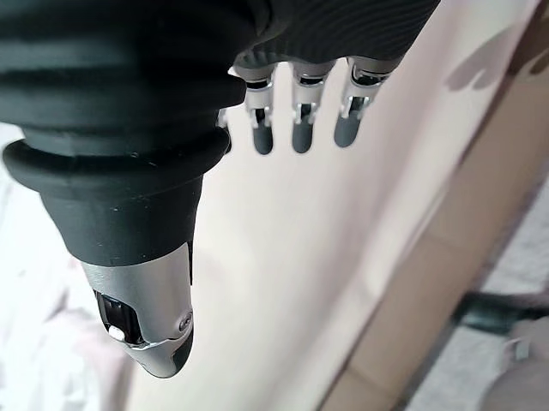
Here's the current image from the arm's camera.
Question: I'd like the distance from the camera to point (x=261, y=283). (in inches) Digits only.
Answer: 11.3

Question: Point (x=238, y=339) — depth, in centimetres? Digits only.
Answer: 29.3

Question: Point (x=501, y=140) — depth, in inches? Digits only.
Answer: 13.5

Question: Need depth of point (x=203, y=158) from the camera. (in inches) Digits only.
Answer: 2.2

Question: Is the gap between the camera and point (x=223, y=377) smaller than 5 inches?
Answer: No

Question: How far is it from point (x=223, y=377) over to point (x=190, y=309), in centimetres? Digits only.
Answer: 26.3

